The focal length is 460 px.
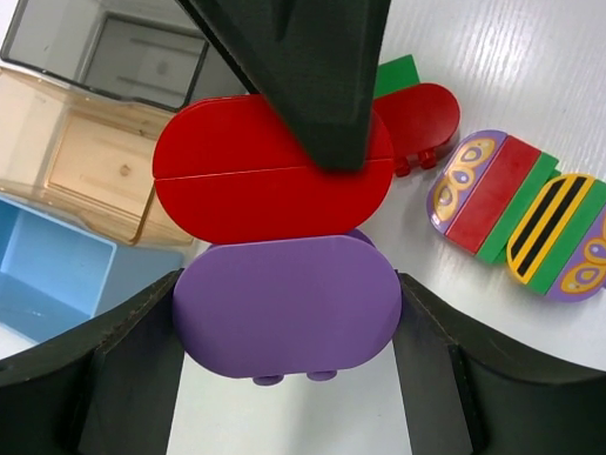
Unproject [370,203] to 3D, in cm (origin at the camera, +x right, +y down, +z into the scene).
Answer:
(1.8, -0.6, 12.0)

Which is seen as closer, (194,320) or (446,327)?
(446,327)

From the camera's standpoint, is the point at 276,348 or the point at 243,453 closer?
the point at 276,348

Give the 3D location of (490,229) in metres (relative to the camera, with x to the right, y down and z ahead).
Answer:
(0.097, 0.001, 0.237)

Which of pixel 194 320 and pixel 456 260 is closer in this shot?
pixel 194 320

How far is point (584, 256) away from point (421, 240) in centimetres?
8.7

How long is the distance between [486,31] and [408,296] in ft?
0.74

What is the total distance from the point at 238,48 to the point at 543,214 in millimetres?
190

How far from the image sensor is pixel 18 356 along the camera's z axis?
0.08 metres

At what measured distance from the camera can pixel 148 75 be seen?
0.35 meters

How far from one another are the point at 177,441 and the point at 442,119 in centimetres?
26.8

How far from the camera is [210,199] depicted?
4.70 inches

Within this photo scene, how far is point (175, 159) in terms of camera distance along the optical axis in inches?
4.66

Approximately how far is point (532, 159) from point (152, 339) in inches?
8.18

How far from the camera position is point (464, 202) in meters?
0.24

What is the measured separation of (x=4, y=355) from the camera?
369 millimetres

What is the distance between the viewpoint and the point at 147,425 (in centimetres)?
10.7

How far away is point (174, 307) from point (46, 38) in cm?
30.8

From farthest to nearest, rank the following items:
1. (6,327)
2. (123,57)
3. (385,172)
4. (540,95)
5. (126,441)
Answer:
(123,57), (6,327), (540,95), (385,172), (126,441)

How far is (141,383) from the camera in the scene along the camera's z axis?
0.339ft

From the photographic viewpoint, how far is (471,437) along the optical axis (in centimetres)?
7.5

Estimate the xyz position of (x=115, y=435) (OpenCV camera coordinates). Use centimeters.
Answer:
(-3.7, 4.1, 9.0)

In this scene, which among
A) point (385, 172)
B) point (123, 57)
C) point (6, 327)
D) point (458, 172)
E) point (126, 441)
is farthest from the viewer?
point (123, 57)
